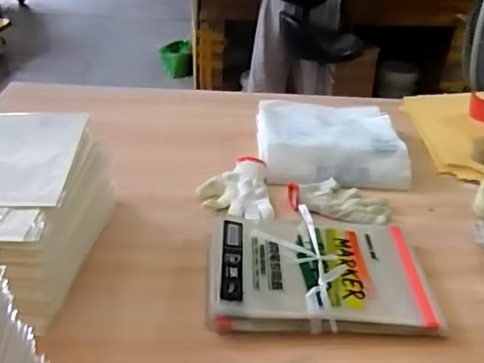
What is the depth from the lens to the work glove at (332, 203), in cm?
98.8
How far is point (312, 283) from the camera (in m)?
0.790
